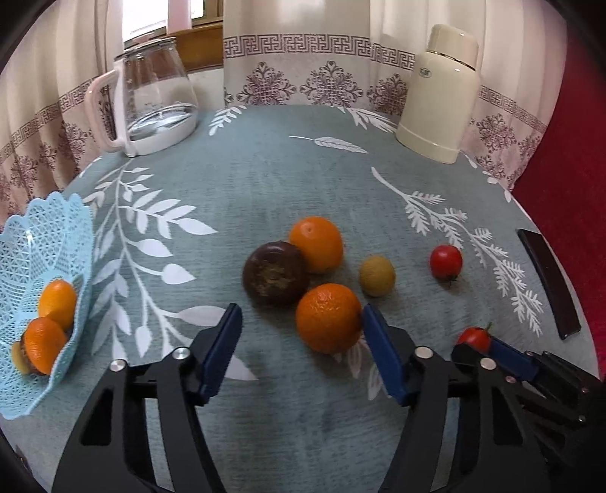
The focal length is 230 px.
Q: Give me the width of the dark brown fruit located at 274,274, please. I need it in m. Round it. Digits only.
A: 0.04
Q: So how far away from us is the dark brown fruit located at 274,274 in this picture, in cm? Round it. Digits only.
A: 14
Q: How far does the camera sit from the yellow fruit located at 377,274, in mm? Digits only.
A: 145
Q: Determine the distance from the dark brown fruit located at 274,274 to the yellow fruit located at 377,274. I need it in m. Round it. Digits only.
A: 0.07
